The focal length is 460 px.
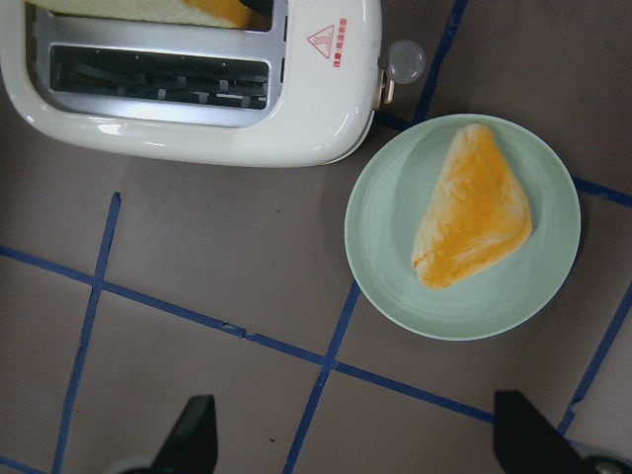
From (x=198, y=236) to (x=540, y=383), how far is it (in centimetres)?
35.9

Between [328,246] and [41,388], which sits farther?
[41,388]

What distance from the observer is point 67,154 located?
1.430ft

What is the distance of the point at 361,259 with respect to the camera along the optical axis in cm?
41.5

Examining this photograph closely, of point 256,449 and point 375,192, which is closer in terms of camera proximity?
point 375,192

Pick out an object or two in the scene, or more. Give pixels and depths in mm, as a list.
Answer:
- toaster [197, 89]: 287 mm

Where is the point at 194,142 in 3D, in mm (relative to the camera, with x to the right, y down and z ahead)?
(-74, -53, 265)

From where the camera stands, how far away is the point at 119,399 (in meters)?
0.483

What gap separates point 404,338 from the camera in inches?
17.41

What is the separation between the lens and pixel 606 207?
402 millimetres

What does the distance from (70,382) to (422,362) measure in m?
0.369

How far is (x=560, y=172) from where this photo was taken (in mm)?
383

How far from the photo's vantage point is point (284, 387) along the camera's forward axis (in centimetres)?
46.4

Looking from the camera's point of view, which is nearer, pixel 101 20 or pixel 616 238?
pixel 101 20

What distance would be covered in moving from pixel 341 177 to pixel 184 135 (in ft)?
0.594

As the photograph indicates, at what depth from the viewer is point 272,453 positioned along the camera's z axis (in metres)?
0.480

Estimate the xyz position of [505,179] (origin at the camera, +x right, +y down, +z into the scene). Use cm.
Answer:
(14.8, -4.4, 36.8)

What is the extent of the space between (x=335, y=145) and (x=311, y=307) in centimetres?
21.9
